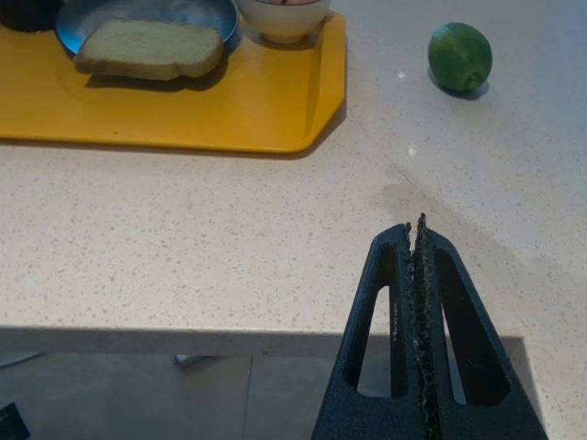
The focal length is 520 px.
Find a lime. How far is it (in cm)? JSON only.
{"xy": [460, 48], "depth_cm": 55.3}
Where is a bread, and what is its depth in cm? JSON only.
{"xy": [153, 50], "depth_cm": 52.9}
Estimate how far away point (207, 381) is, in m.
1.272
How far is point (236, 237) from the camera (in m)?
0.432
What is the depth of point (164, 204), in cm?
44.9
